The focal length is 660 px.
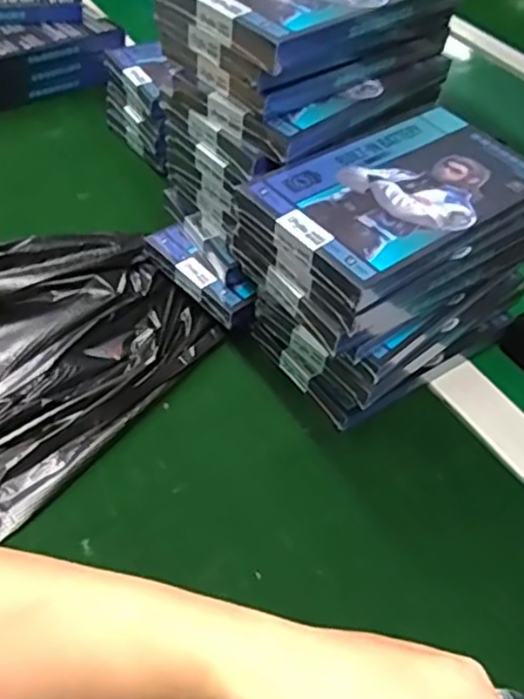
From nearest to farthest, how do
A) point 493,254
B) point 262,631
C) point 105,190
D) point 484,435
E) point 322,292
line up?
point 262,631 < point 322,292 < point 493,254 < point 484,435 < point 105,190

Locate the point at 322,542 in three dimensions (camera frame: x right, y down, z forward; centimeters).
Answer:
(3.3, 10.7, 36.6)

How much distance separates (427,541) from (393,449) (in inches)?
2.42

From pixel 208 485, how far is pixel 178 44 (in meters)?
0.26

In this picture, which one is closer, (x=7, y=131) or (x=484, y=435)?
(x=484, y=435)

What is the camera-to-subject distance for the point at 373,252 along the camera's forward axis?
1.085 ft

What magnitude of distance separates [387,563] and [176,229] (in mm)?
271

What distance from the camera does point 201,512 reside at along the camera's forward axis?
368 mm

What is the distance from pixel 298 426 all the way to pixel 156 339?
0.11m

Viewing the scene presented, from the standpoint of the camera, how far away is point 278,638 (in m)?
0.23

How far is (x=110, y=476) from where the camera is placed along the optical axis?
0.38m

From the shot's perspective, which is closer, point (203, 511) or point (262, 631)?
point (262, 631)

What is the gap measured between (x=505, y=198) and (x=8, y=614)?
1.055 feet

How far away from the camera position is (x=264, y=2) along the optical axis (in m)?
0.36

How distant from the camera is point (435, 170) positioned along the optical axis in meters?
0.38

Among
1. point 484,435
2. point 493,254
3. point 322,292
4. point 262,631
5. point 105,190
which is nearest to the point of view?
point 262,631

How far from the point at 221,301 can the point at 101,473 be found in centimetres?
14.4

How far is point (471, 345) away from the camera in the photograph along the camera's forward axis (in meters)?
0.47

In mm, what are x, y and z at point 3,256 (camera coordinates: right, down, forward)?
(-175, -63, 446)

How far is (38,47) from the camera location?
2.027 feet

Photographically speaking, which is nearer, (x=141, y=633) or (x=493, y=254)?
(x=141, y=633)

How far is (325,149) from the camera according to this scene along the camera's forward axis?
0.39 meters

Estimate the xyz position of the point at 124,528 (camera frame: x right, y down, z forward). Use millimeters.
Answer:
(-74, 97, 358)
